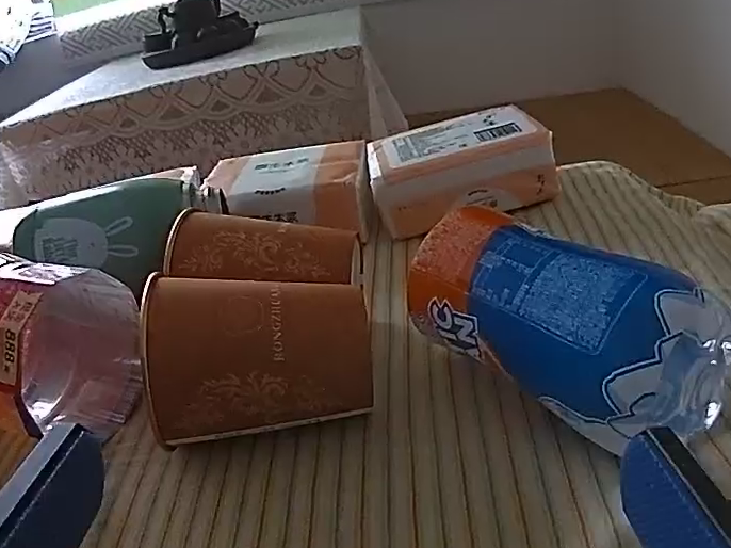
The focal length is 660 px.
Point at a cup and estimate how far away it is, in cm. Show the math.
Pixel: (234, 353)
Edge pixels: (142, 362), (369, 347)
Apparent size = sqrt((369 - 142)^2 + (362 - 347)^2) = 227 px
Actual size: about 8.4 cm
Depth = focal length * actual size / apparent size = 660 * 8.4 / 227 = 24.4 cm
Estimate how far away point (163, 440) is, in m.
0.239
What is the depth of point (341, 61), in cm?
103.4
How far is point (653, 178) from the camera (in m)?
1.180
